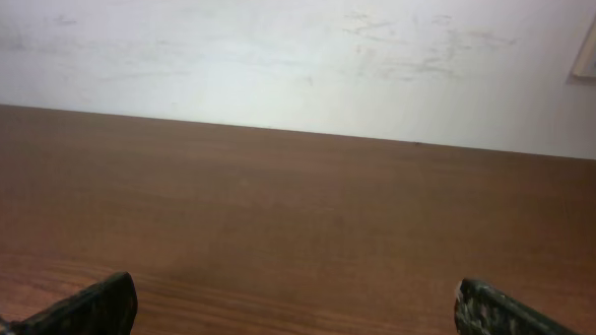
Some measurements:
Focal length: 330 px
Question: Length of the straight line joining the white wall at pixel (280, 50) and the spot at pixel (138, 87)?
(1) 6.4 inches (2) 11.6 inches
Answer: 2

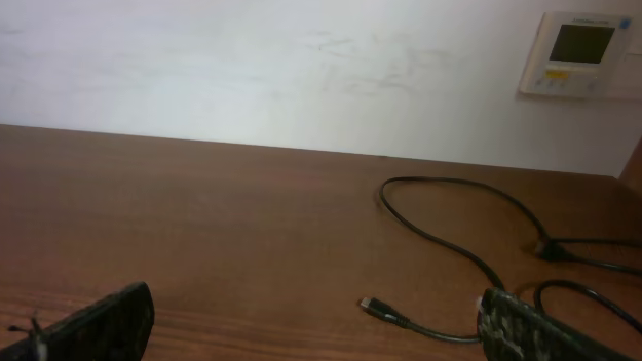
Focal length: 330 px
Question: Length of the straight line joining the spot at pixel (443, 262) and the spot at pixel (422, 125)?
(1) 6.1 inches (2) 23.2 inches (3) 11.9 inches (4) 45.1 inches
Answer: 3

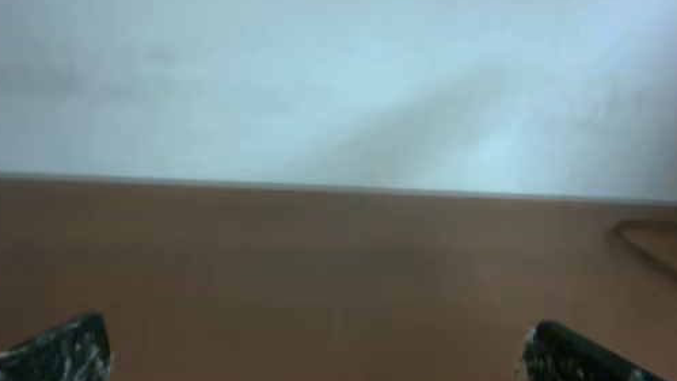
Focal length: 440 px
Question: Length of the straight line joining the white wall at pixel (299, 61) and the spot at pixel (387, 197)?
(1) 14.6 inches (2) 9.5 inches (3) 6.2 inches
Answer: 2

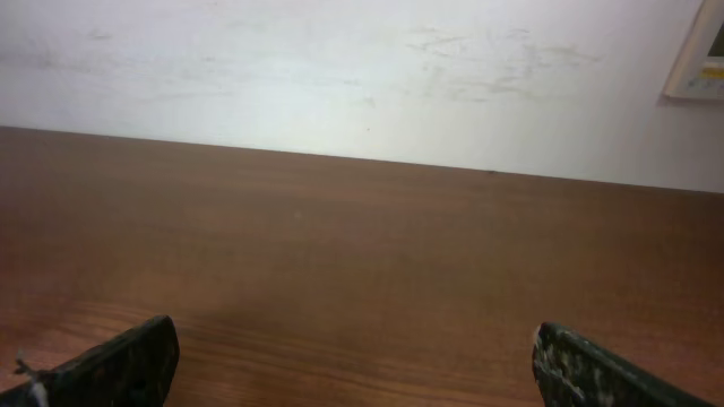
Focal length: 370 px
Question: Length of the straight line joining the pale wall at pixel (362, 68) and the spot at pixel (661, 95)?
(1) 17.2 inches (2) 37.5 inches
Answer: 1

